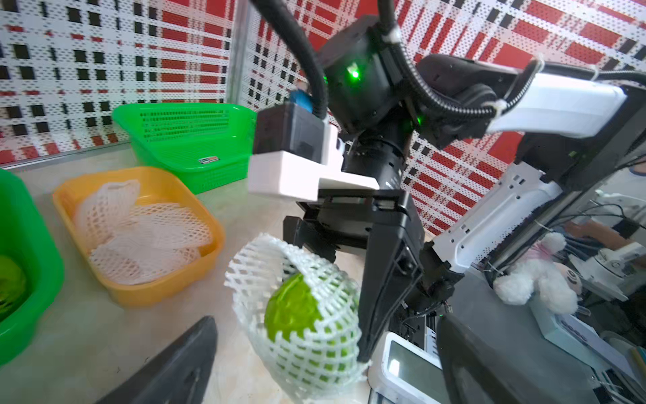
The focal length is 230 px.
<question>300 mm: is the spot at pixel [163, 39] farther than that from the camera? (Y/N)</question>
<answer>Y</answer>
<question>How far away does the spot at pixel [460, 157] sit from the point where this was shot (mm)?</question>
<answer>~645 mm</answer>
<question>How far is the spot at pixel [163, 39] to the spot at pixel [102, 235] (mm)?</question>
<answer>~482 mm</answer>
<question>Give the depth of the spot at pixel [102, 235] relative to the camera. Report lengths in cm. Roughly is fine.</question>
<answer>~35 cm</answer>
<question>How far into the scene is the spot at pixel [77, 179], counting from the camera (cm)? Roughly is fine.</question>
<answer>~36 cm</answer>
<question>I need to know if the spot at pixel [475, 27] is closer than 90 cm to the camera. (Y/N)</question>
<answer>Y</answer>
